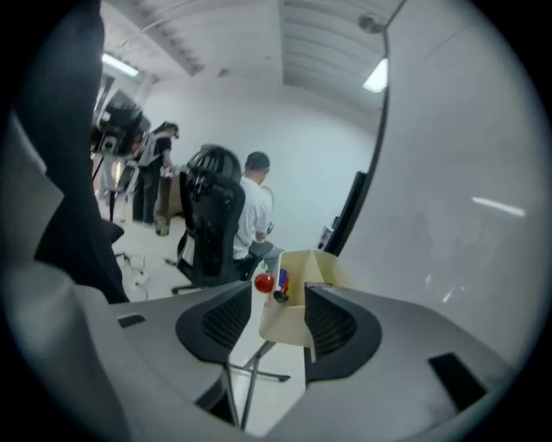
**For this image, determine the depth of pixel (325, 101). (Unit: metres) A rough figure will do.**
Approximately 1.75m

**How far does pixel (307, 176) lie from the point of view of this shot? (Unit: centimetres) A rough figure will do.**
Approximately 203cm

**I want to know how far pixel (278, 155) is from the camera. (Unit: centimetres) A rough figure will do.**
Approximately 199cm

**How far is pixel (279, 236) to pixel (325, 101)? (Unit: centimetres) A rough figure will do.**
Approximately 255cm

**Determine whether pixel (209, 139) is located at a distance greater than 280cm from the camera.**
No

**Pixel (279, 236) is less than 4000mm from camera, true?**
Yes

